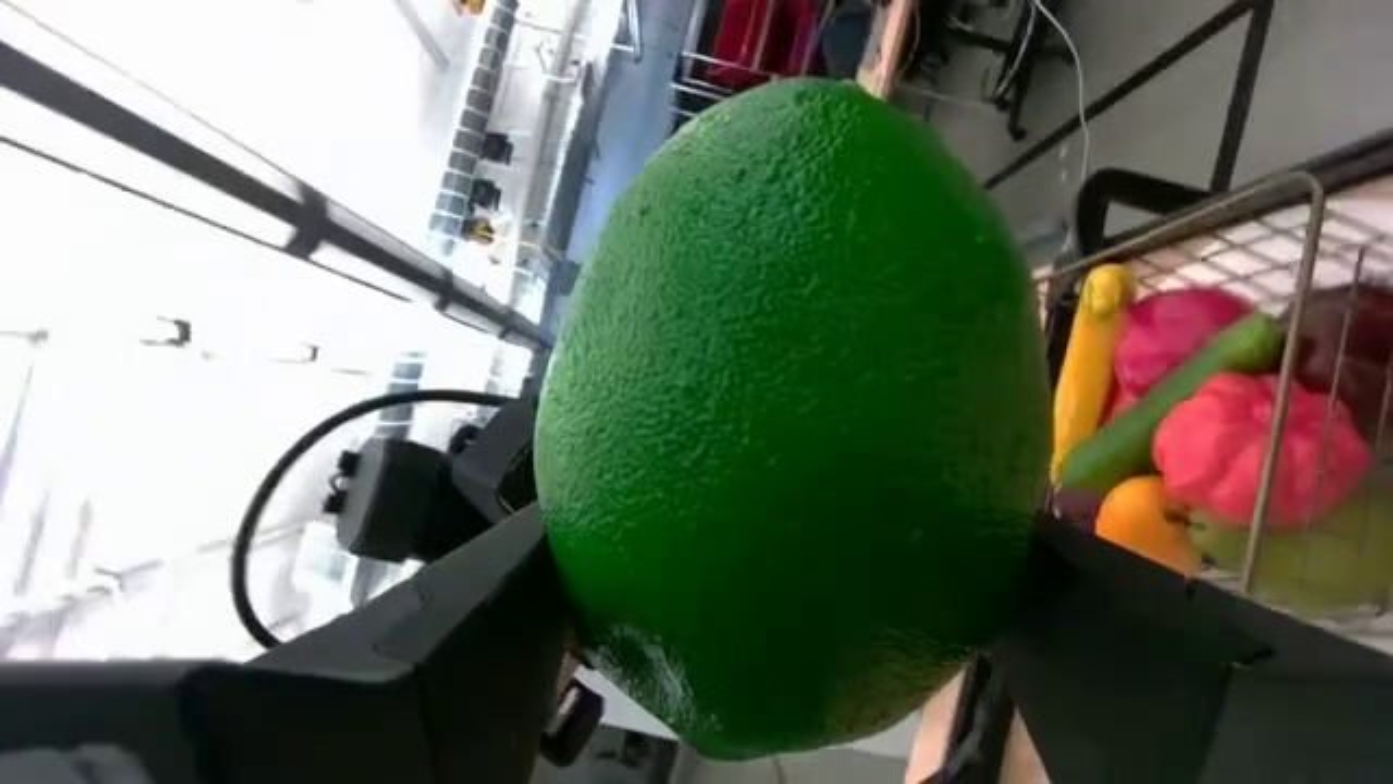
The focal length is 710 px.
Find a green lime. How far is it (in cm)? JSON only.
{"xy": [795, 403], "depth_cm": 7.1}
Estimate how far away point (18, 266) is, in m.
2.002
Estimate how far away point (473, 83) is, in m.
4.059
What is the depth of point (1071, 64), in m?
2.717
